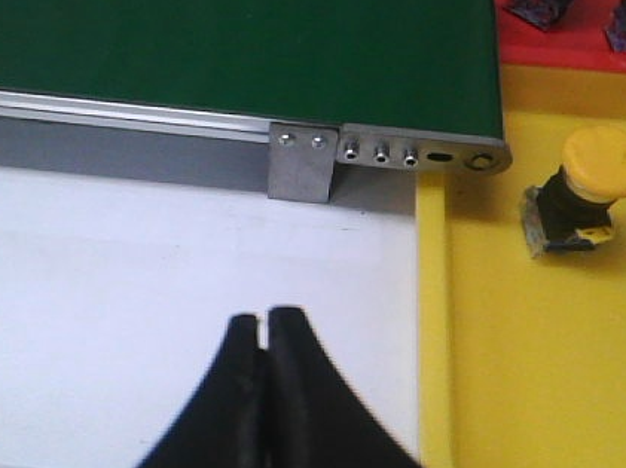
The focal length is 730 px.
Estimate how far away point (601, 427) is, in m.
0.337
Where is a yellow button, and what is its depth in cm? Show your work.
Pixel: (607, 164)
Opposite edges: (596, 126), (614, 199)
Size in the image = sqrt((614 - 596)**2 + (199 - 126)**2) = 75 px
Real size ~ 3.5 cm
Distance = focal length * real size / size in the image = 730 * 3.5 / 75 = 34.1 cm
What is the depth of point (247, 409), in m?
0.084
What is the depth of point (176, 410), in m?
0.341
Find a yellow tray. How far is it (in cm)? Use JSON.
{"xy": [580, 372], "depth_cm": 35.1}
